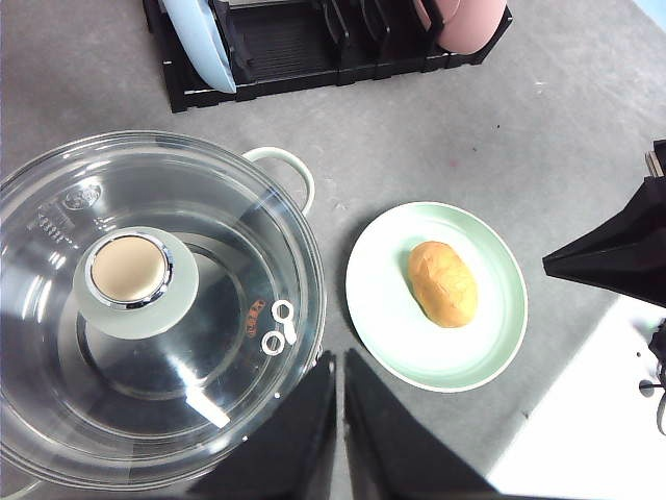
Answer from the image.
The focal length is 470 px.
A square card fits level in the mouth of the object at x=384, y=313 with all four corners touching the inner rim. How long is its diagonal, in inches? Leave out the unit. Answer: 7.7
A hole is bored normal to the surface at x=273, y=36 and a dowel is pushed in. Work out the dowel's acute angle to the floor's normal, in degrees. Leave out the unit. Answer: 1
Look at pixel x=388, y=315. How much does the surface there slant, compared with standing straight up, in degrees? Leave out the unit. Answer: 90
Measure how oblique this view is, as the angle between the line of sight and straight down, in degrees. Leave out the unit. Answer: 22
